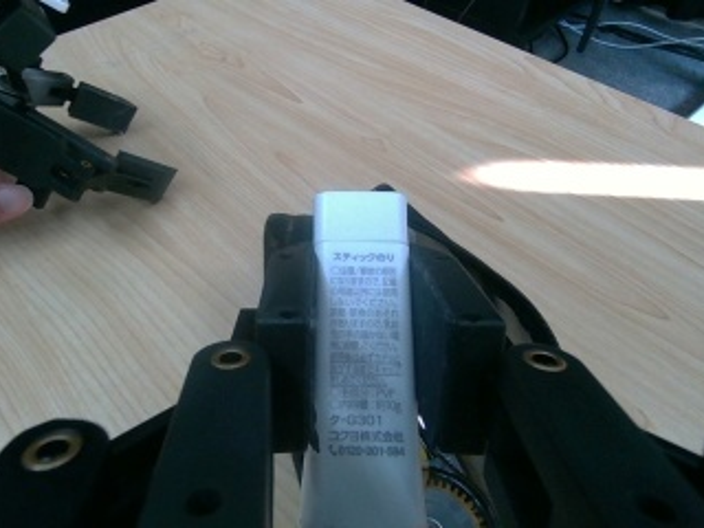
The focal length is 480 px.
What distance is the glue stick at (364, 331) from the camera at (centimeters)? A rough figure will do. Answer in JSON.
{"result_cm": 9}
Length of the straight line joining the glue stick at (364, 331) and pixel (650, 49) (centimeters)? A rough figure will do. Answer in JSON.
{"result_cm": 198}
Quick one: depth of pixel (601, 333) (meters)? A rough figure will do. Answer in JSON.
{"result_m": 0.25}
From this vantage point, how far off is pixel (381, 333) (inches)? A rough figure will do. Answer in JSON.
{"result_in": 4}
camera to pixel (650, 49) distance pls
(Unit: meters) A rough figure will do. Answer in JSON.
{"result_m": 1.66}
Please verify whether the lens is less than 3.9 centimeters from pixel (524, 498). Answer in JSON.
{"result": false}
